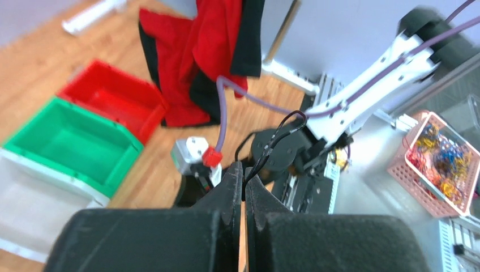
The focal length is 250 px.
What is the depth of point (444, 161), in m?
0.785
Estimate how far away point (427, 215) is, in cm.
70.0
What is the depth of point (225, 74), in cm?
45.9
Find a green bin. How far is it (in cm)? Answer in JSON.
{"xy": [77, 143], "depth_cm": 50.1}
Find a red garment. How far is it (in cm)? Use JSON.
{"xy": [197, 41], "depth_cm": 46.6}
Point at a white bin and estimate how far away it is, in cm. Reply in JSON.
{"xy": [44, 195], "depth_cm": 44.0}
